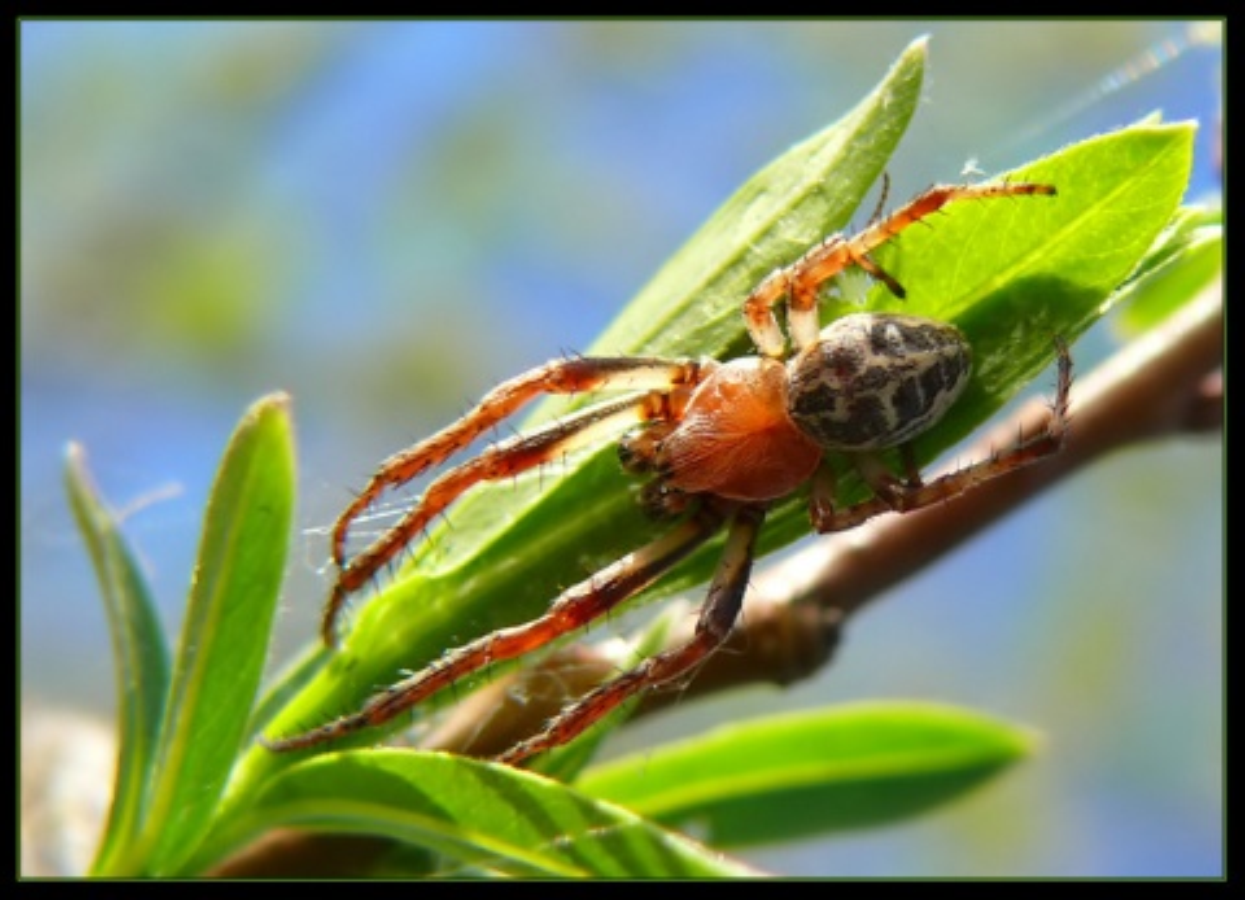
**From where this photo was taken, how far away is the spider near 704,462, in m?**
0.073 meters

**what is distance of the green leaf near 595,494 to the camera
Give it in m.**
0.061 meters

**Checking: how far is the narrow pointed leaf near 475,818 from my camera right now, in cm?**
5.7 centimeters

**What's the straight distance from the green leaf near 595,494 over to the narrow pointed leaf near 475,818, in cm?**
0.9 centimeters

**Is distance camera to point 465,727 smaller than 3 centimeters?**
no

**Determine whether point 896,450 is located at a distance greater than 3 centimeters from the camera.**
yes

